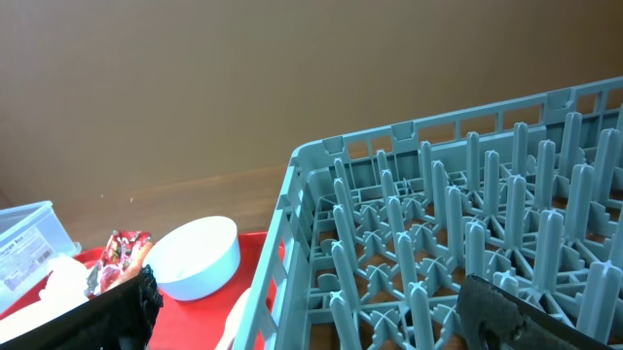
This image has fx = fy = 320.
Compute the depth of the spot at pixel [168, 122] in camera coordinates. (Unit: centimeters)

66.3 centimeters

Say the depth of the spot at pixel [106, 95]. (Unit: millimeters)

655 millimeters

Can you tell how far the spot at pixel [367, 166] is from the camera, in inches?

16.9 inches

